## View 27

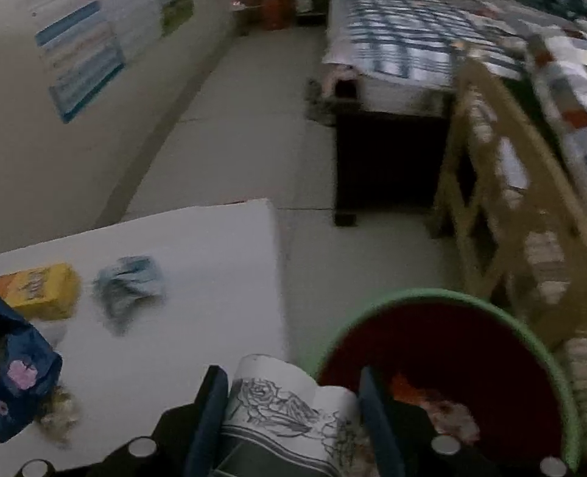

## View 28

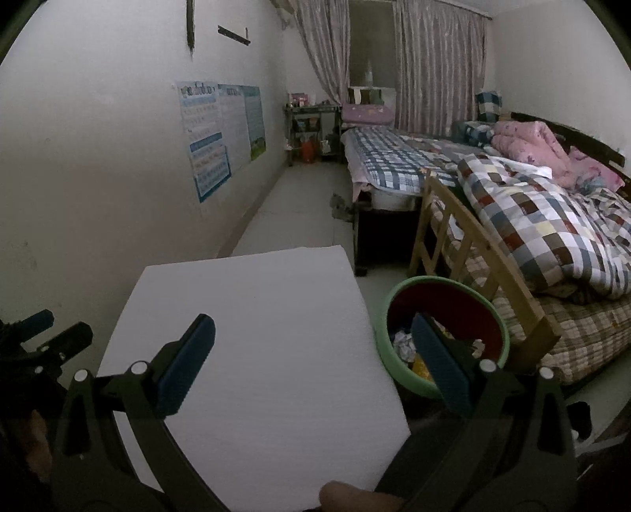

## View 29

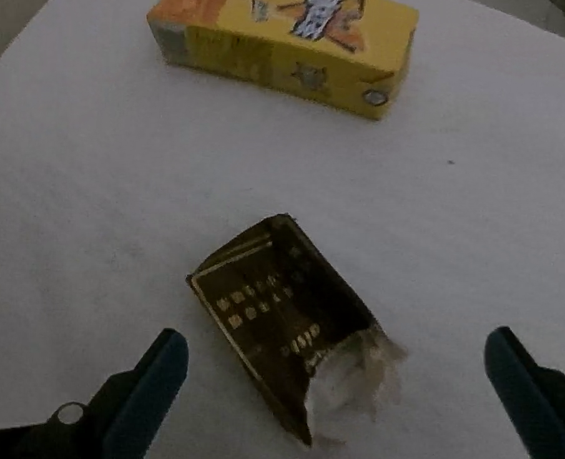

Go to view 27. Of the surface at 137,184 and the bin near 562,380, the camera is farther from the surface at 137,184.
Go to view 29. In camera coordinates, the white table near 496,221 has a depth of 6.3 in.
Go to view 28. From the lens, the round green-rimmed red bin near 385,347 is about 12.9 in away.
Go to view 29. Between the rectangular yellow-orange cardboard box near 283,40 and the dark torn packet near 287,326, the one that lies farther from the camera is the rectangular yellow-orange cardboard box.
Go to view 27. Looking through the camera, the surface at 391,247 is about 38.5 in away.
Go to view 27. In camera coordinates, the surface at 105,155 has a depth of 42.7 in.
